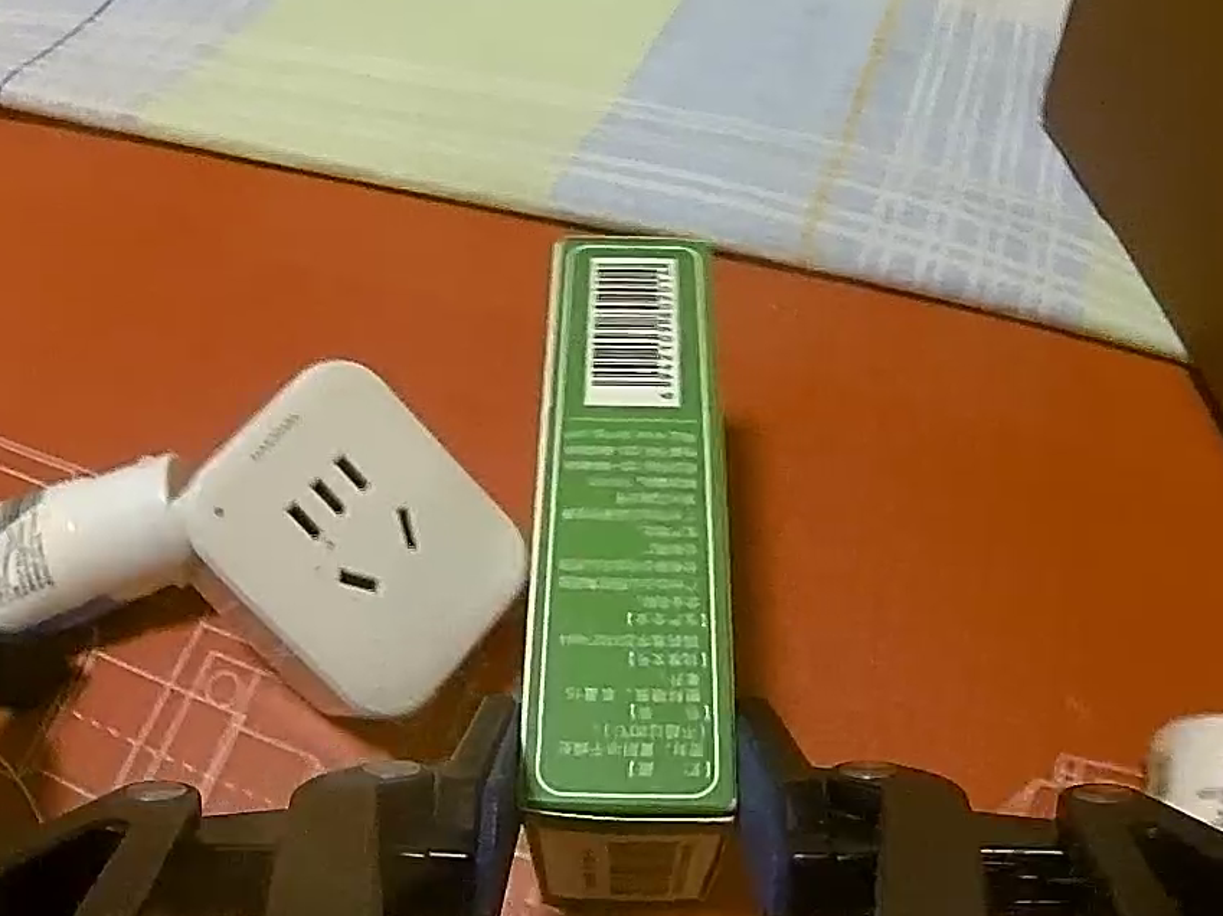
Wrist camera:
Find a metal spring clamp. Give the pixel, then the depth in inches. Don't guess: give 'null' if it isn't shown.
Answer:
null
Please report the distance between the lens and the checked cloth near 486,62. Don't guess: give 'null' if it isn't shown.
Answer:
12.9 inches
